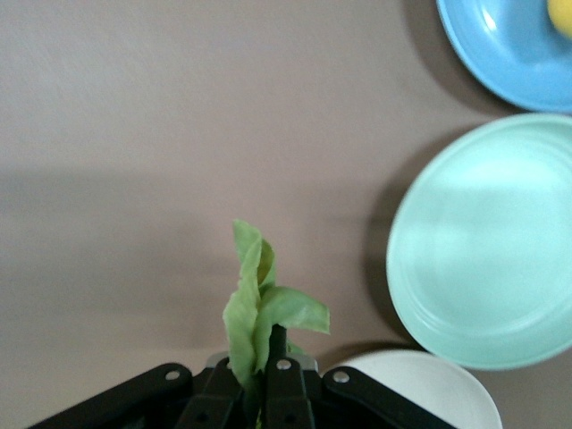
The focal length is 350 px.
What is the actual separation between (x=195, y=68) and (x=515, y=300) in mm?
306

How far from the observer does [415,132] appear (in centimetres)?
25.2

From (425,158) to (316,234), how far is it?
0.324ft

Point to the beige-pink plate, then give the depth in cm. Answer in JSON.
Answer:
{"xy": [430, 389], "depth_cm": 30.0}

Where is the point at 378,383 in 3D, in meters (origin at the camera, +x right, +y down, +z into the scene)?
(0.028, 0.052, 0.109)

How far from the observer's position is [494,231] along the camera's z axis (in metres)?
0.268

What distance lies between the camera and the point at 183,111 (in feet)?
0.779

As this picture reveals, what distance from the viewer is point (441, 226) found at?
0.852 ft

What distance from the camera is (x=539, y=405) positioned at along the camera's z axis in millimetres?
319

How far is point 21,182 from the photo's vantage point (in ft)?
0.792

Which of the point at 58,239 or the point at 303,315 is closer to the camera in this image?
the point at 303,315

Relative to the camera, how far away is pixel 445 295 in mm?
274

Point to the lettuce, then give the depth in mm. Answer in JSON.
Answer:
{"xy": [258, 305], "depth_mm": 135}

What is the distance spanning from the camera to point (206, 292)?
270 millimetres

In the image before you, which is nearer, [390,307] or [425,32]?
[425,32]

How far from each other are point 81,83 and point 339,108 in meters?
0.175

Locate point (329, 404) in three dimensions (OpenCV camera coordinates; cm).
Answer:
(1.3, 5.8, 10.7)

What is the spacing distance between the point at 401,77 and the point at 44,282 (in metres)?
0.303

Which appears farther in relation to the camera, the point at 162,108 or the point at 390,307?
the point at 390,307
